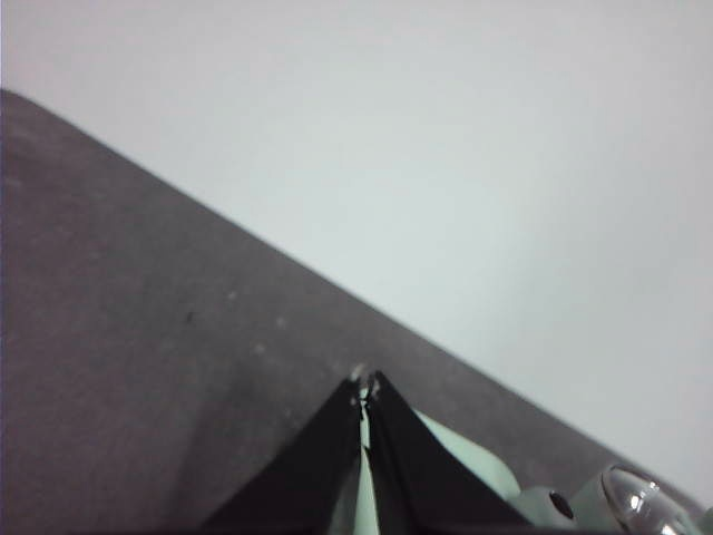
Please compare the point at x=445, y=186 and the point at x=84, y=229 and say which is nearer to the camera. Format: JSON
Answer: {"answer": "point at x=84, y=229"}
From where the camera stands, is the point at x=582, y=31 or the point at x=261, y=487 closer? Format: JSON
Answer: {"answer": "point at x=261, y=487"}
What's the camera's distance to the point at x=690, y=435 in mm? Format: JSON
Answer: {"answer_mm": 969}
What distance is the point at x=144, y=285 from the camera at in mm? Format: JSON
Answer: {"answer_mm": 486}
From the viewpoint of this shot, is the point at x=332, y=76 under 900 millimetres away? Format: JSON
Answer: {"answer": true}
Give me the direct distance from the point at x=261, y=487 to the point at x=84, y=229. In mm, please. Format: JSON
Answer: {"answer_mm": 502}
